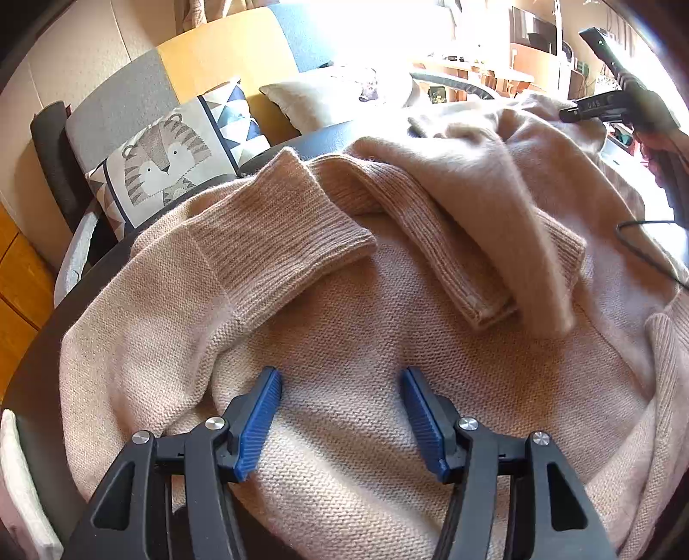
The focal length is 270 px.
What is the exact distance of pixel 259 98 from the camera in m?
0.579

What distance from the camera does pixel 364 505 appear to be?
6.7cm

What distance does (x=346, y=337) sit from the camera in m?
0.115

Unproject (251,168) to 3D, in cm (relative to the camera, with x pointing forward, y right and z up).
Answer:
(28.7, -10.9, 16.3)

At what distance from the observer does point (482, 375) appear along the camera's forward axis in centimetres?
9.5

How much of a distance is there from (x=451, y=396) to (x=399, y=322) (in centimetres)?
4.0

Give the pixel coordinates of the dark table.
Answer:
[26, 379]

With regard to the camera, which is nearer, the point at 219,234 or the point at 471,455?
the point at 471,455

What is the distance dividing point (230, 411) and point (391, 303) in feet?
0.267

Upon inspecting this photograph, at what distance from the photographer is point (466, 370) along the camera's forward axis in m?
0.098

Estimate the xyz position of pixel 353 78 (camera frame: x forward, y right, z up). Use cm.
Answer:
(57.4, 4.0, 65.0)

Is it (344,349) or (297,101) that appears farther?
(297,101)

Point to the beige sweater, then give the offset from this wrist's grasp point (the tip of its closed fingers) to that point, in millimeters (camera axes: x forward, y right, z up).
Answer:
[366, 345], offset (-19, 12, 16)

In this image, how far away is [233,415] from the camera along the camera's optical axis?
0.253ft

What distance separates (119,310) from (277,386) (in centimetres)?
9.9

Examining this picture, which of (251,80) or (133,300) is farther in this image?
(251,80)

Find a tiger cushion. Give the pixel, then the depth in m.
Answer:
[168,164], 0.503 m

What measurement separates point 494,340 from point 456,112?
422 millimetres

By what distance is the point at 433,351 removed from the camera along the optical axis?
0.106 metres

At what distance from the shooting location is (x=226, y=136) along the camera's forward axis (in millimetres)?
537
